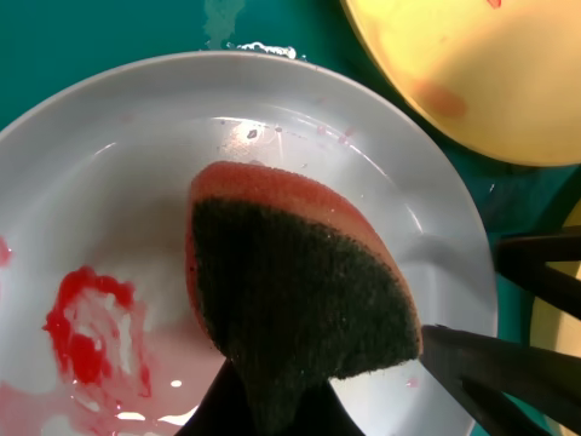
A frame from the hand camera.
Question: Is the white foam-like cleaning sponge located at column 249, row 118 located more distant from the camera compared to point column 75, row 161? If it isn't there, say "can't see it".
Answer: can't see it

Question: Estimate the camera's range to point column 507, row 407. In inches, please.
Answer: 4.2 inches

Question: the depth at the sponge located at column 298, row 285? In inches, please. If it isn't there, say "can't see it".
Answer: 2.8 inches

